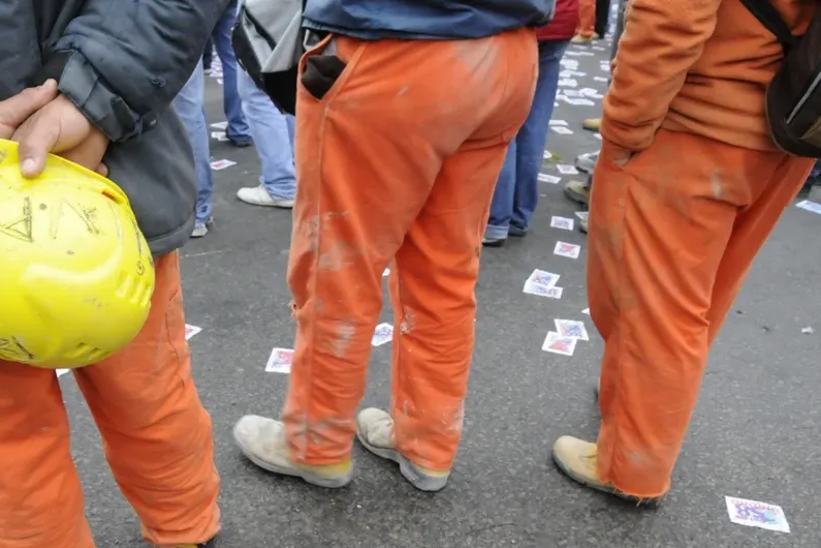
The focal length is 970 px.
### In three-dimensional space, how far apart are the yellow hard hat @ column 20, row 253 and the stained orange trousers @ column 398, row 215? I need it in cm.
roughly 71.2 cm

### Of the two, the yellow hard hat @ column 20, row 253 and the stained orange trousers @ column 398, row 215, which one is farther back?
the stained orange trousers

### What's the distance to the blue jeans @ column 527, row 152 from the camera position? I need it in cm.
roughly 304.3 cm

